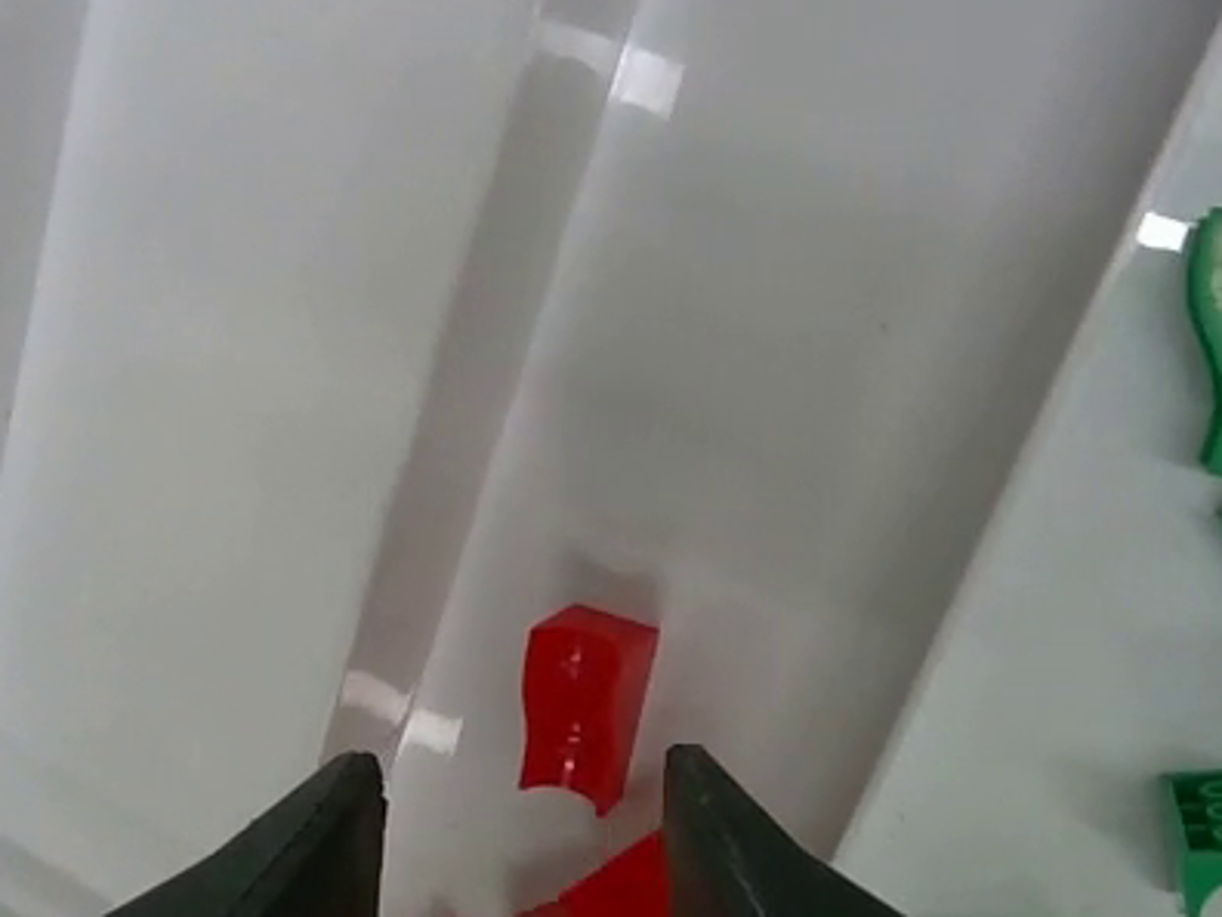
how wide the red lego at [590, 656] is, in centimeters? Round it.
It measures about 2 cm.
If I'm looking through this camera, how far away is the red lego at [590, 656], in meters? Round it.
Its depth is about 0.19 m.
